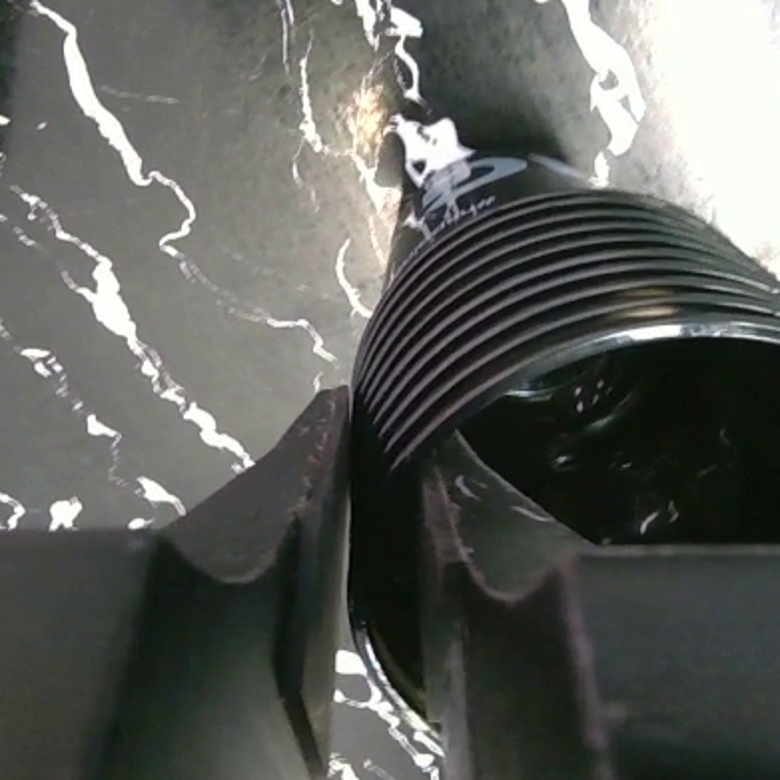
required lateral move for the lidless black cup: right
